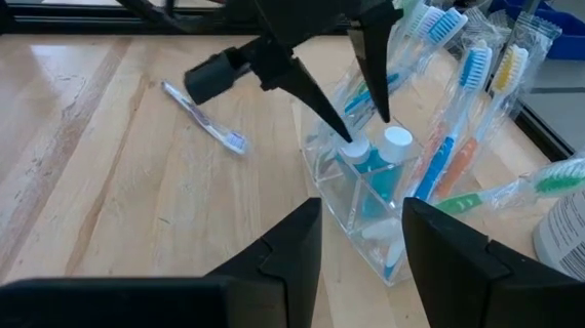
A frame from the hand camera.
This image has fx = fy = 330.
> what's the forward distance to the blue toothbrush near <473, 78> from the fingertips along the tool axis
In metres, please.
0.135 m
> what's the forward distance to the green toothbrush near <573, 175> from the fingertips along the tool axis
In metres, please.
0.053 m
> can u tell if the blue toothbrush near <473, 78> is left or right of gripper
Right
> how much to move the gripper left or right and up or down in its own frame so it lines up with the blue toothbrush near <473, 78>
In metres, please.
Right by 0.088 m / up by 0.025 m
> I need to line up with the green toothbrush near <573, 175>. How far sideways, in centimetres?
Right by 10.9 cm
